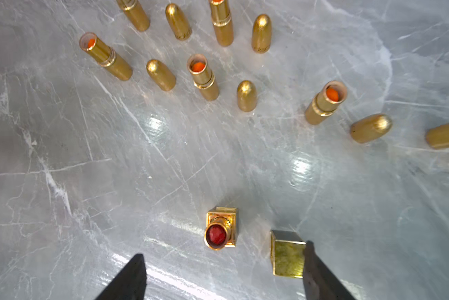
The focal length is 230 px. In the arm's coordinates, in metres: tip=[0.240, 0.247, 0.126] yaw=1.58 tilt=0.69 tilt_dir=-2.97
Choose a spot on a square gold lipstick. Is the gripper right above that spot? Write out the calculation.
Square gold lipstick: at (221, 231)
Going straight down, the gripper lands at: (243, 223)
Error right in the image ≈ -0.013 m
Error up in the image ≈ 0.002 m
Image right, in the arm's axes = (cos(yaw), sin(yaw)) = (cos(1.58), sin(1.58)) = (-0.009, 1.000)
Image up, in the arm's axes = (-sin(yaw), cos(yaw)) = (-1.000, -0.009)
Move = error right × image right + error up × image up = -0.013 × (-0.009, 1.000) + 0.002 × (-1.000, -0.009) = (-0.002, -0.013) m
Goal = tip + move = (0.240, 0.247) + (-0.002, -0.013) = (0.238, 0.234) m
Distance to move = √((-0.002)² + (-0.013)²) = 0.013 m
Lined up (within 0.02 m)? 0.013 < 0.02, so yes
